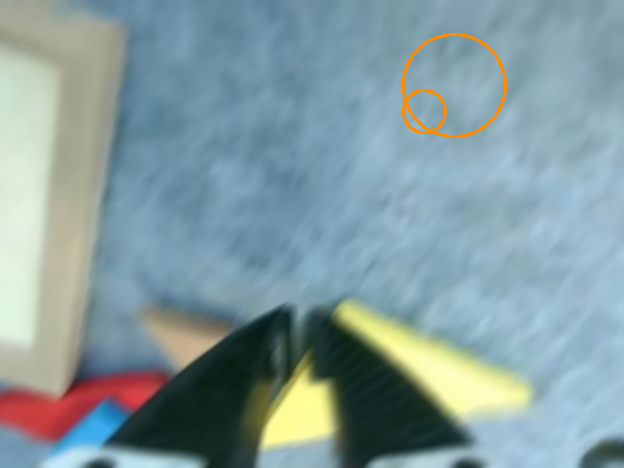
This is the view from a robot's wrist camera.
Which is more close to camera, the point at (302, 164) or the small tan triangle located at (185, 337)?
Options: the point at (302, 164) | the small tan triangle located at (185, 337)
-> the point at (302, 164)
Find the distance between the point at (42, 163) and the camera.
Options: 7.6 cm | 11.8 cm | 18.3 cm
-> 11.8 cm
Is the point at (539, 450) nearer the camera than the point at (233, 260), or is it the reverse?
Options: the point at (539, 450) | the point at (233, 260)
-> the point at (233, 260)
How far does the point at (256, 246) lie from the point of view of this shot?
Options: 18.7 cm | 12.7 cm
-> 12.7 cm
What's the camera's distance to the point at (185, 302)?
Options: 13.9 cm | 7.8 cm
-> 13.9 cm
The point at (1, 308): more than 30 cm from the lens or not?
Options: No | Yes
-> No
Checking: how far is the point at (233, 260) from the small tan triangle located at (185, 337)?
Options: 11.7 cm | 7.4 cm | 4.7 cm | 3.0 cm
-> 3.0 cm
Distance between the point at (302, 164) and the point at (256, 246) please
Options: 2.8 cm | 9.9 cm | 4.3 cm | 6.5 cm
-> 2.8 cm
